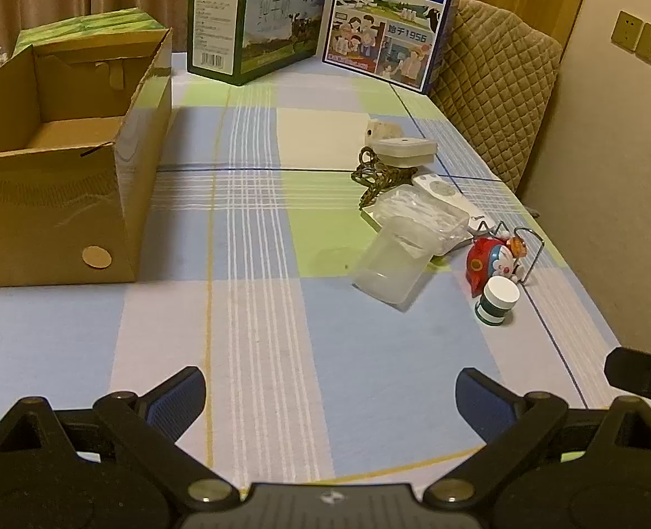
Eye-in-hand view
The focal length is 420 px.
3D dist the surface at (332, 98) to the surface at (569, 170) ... 68.7 cm
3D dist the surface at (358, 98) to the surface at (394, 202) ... 34.3 cm
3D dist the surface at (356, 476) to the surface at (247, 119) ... 48.1 cm
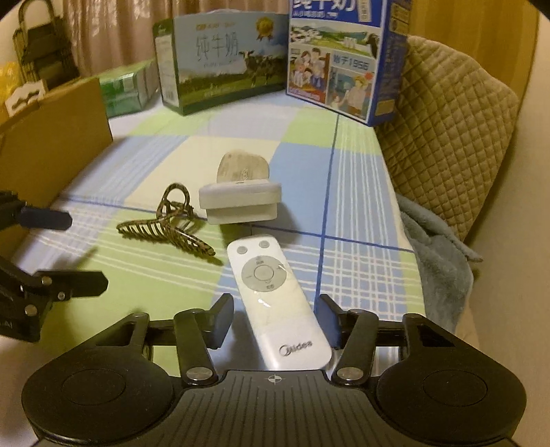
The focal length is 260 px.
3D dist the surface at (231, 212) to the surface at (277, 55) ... 48.3 cm
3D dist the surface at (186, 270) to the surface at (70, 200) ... 22.6 cm
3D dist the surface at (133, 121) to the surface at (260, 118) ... 27.3 cm
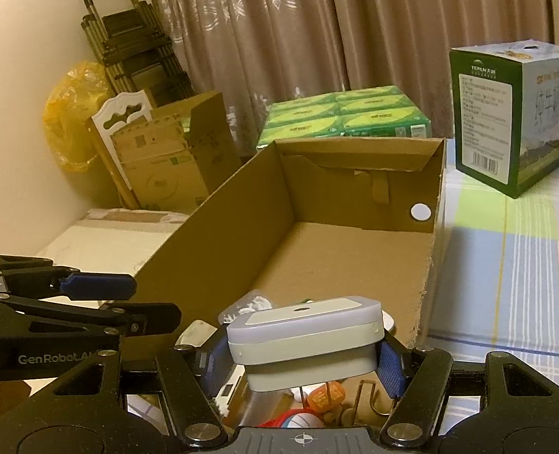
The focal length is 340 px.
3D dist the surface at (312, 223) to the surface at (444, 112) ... 117.1 cm
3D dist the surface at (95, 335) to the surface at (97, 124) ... 136.6 cm
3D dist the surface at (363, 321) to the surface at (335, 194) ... 33.5 cm
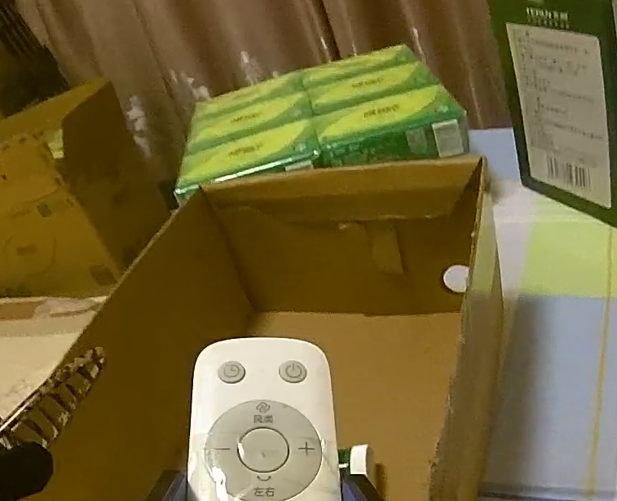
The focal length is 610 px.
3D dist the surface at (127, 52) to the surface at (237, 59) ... 35.2 cm
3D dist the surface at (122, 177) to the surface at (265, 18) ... 61.2 cm
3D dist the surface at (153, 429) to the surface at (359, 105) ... 35.6 cm
